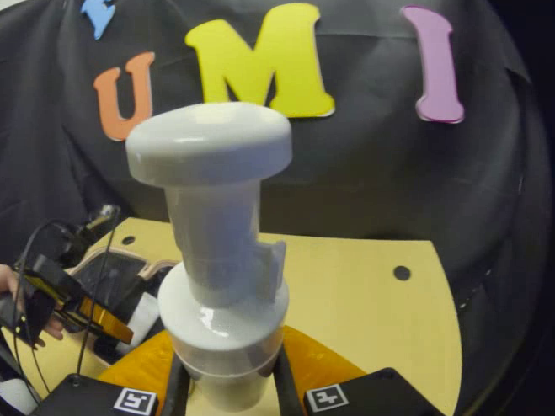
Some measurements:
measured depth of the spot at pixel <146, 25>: 61.4 cm
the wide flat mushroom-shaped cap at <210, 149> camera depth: 5.1 cm
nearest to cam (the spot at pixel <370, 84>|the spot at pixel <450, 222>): the spot at pixel <370, 84>
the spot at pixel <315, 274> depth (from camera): 64.2 cm
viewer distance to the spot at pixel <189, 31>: 60.3 cm
